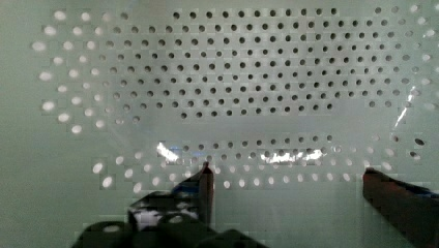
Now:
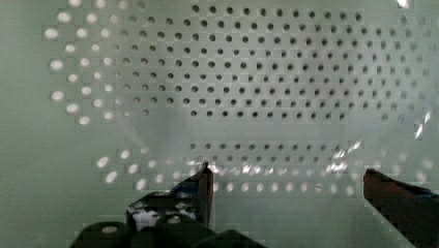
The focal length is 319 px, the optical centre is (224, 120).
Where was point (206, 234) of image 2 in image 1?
on the gripper
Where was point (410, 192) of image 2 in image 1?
on the gripper
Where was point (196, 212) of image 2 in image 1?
on the gripper
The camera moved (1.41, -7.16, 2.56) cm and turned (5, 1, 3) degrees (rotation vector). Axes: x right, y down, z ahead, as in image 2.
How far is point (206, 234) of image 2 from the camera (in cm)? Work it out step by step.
Same point in image 1: it moves with the camera, so can't triangulate
Estimated depth ≈ 9.5 cm
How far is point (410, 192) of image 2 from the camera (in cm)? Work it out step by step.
Same point in image 1: it moves with the camera, so can't triangulate
Estimated depth ≈ 13.3 cm
